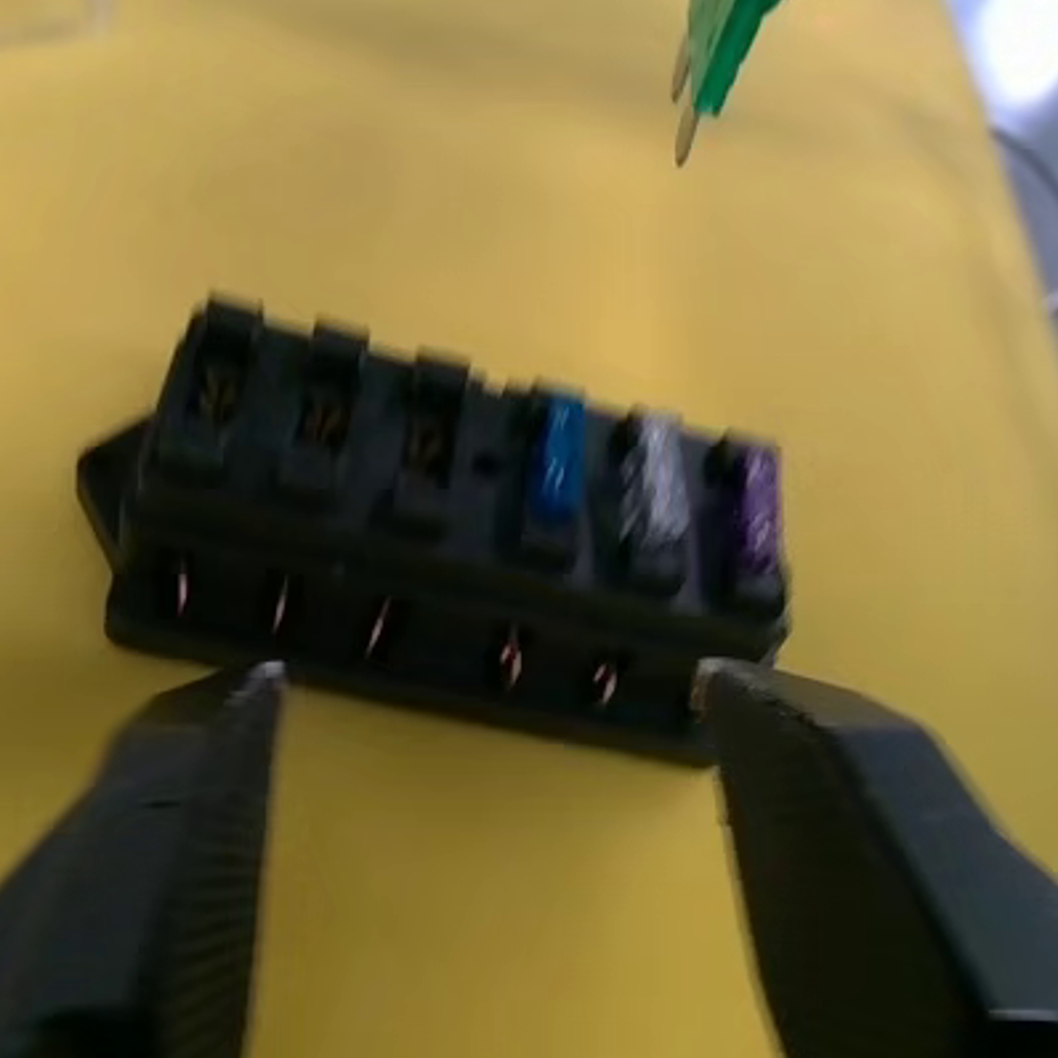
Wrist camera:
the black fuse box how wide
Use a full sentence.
The black fuse box is roughly 49 millimetres across.
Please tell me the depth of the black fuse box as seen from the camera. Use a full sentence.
From where the picture was taken, the black fuse box is about 136 millimetres away.
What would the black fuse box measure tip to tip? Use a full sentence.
The true length of the black fuse box, not its pixel size, is 100 millimetres.
